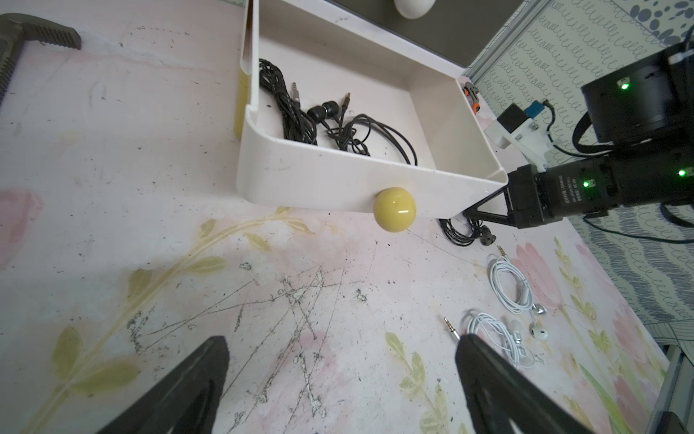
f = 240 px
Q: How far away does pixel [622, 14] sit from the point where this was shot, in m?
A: 0.497m
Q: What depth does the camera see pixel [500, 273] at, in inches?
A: 13.8in
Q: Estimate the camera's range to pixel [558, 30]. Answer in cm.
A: 58.4cm
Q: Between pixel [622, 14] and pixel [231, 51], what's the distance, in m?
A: 0.764m
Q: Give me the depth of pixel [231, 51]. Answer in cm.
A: 32.4cm
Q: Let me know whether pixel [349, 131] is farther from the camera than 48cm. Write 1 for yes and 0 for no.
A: 0
